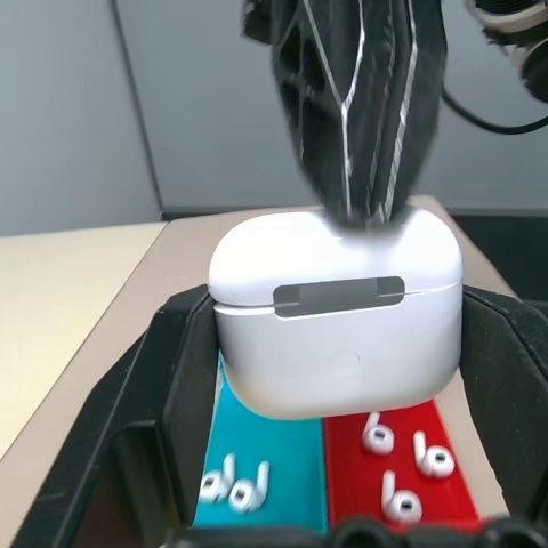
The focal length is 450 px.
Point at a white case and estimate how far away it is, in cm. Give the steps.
Pixel: (336, 331)
Opposite edges: (216, 322), (461, 302)
Size in pixels = sqrt((461 - 216)^2 + (322 - 302)^2) = 246 px
Actual size: about 4.8 cm
Distance = focal length * actual size / size in pixels = 450 * 4.8 / 246 = 8.8 cm
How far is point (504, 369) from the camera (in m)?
0.07
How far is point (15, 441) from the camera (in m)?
0.29
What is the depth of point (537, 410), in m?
0.06
